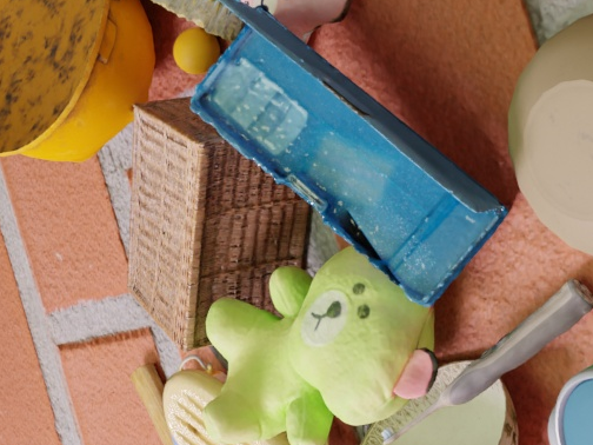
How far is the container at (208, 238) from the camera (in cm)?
89.9
